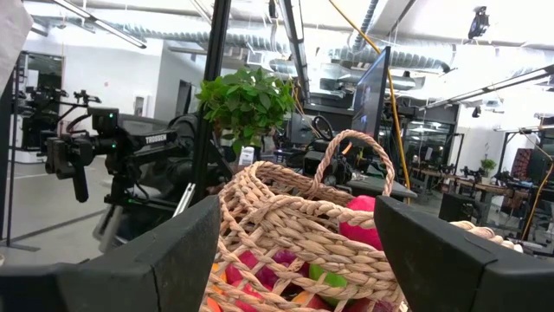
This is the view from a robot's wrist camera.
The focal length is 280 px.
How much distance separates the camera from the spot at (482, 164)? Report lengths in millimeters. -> 4854 millimeters
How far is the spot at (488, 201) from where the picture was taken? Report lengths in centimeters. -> 446.0 centimeters
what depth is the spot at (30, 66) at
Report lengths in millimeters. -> 4774 millimeters
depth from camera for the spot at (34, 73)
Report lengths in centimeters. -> 478.1 centimeters
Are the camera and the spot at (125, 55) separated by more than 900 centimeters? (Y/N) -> N
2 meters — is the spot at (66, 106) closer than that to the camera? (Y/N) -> N
